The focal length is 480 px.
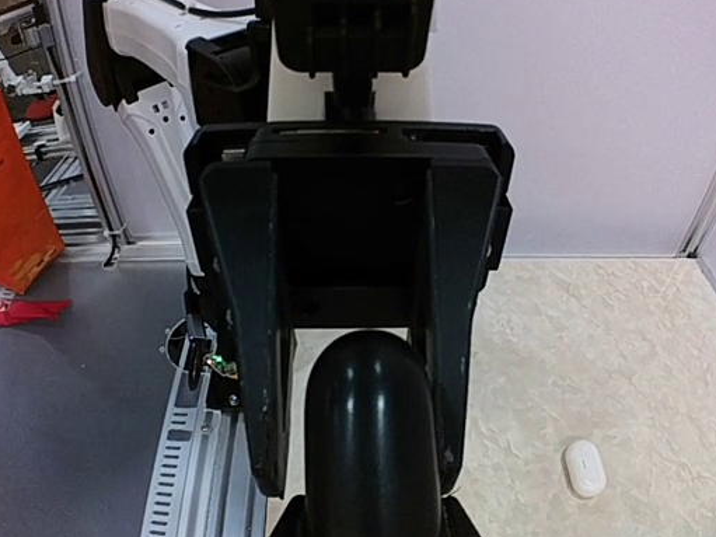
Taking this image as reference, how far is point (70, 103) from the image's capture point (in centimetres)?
55.4

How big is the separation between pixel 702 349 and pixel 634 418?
194mm

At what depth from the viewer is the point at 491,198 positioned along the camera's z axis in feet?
0.38

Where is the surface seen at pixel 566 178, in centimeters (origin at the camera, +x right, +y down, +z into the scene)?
(31.8, -13.7, 67.4)

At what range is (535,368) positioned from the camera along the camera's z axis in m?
0.56

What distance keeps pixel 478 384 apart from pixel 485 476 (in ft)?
0.39

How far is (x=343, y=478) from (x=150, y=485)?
1.553ft

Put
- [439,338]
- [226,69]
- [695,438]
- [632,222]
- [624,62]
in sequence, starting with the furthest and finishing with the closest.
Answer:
[632,222] > [624,62] > [695,438] > [226,69] > [439,338]

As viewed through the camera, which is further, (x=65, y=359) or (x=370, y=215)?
(x=65, y=359)

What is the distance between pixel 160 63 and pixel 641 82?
60.7 cm

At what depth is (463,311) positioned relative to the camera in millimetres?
100

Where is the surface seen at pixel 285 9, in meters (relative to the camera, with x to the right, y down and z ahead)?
(-0.016, -0.056, 0.092)

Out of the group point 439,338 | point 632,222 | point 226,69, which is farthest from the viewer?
point 632,222

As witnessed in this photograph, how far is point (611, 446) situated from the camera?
1.553 ft

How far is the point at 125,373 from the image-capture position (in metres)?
0.55

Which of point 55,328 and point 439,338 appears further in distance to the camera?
point 55,328

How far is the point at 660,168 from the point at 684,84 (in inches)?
5.89

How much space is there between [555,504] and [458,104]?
49.7 cm

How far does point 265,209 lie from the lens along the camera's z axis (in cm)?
11.2

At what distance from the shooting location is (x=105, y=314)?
618 millimetres

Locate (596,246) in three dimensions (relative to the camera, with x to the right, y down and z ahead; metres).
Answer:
(0.415, -0.040, 0.764)

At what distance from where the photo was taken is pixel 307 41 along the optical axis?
0.10m

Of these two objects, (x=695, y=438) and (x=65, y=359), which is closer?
(x=695, y=438)
